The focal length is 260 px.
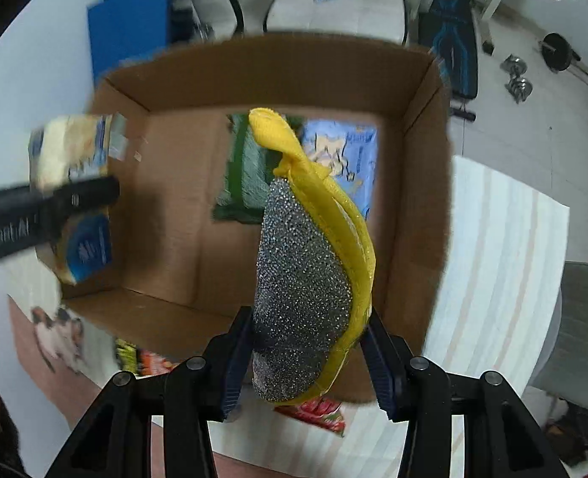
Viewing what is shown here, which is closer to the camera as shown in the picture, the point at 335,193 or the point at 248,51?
the point at 335,193

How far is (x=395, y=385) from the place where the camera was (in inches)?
2.48

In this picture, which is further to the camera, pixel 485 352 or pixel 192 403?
pixel 485 352

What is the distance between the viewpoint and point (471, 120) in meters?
0.833

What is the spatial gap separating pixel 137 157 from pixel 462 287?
0.407m

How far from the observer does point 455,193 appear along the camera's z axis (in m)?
0.233

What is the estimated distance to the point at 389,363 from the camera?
72 mm

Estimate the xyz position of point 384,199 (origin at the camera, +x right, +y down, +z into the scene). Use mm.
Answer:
(85, -37, 234)

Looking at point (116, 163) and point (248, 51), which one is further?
point (116, 163)

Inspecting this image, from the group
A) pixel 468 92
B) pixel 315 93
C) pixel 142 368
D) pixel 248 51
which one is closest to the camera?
pixel 248 51

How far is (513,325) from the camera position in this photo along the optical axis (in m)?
0.218

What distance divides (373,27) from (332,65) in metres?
0.597

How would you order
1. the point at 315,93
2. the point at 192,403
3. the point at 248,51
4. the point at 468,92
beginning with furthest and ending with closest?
the point at 468,92, the point at 315,93, the point at 248,51, the point at 192,403

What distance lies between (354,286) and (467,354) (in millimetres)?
251

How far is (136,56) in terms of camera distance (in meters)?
0.494

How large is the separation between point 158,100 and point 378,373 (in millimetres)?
325

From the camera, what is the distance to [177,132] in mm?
271

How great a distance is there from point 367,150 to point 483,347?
25.5 centimetres

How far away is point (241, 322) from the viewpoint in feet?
0.329

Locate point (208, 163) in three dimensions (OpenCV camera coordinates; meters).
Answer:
(-0.093, -0.082, 0.264)

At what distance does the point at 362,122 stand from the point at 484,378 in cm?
24.3

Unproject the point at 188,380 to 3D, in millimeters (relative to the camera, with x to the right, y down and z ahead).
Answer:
(-31, 41, 63)

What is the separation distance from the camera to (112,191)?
11.2 centimetres
